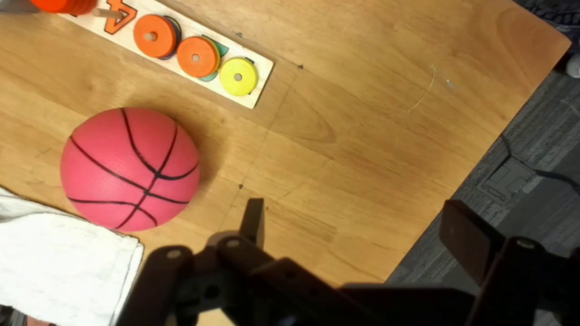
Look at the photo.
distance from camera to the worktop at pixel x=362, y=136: 0.368 m.
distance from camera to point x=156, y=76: 0.344 m.
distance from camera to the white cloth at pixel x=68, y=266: 0.434 m.
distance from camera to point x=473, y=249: 0.133 m.
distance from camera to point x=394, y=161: 0.380 m.
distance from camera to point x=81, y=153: 0.267 m.
